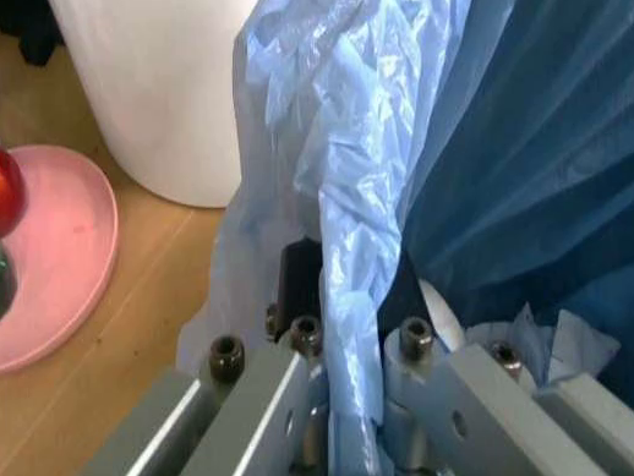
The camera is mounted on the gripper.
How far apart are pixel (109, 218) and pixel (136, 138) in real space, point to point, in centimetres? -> ~7.5 cm
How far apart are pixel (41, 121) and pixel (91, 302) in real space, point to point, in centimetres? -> ~23.4 cm
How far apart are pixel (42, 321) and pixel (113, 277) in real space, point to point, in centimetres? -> ~7.3 cm
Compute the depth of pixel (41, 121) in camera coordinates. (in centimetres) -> ~49.7 cm
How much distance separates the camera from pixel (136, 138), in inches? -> ~16.3 in
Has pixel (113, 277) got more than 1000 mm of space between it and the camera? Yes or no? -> no
